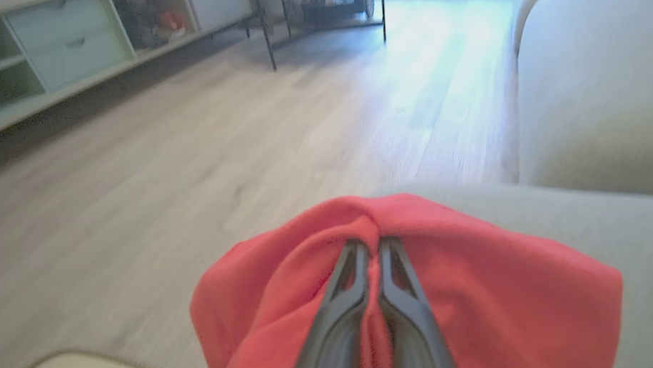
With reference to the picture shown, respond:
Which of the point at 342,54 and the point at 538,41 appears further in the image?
the point at 342,54

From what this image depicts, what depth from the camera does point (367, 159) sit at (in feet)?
3.374

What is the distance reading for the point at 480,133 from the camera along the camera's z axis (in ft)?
3.373

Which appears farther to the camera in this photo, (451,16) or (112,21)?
(451,16)

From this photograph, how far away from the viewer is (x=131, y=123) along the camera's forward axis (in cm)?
148.3

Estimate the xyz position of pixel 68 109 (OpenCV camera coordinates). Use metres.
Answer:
(-1.199, -0.348, 1.739)

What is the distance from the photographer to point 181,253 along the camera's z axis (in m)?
0.862

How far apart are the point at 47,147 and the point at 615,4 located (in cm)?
193.5

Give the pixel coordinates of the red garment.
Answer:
[508,301]

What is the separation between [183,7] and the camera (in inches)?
72.44

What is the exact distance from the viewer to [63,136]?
1497mm

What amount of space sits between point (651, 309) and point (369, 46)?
1800mm

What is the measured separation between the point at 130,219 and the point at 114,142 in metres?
0.517

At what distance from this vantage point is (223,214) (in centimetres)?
94.0

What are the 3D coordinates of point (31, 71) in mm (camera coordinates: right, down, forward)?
(-1058, -405, 1341)

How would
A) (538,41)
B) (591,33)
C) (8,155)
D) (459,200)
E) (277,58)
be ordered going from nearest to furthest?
(459,200) → (591,33) → (538,41) → (8,155) → (277,58)

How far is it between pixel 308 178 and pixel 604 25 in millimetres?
799

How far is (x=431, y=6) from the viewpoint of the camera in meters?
2.250
